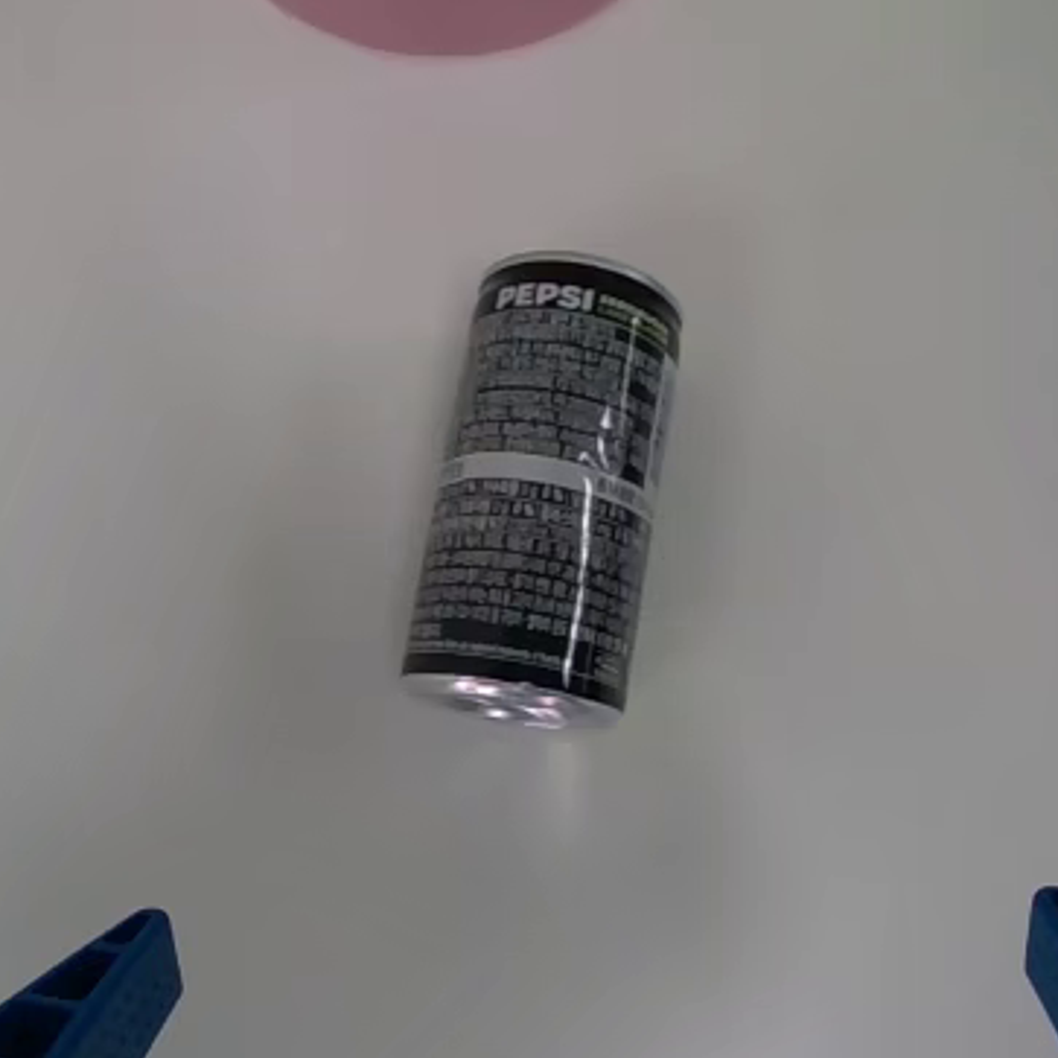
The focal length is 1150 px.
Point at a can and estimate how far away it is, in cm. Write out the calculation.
Position in the image: (546, 491)
Edges: (441, 469), (653, 506)
Size in the image = √((653 − 441)² + (506 − 469)²) = 215 px
Real size ≈ 5.0 cm
Distance = focal length × real size / size in the image = 1150 × 5.0 / 215 = 26.7 cm
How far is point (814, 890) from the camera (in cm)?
27.3
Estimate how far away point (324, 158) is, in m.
0.325
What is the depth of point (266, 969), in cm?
26.8
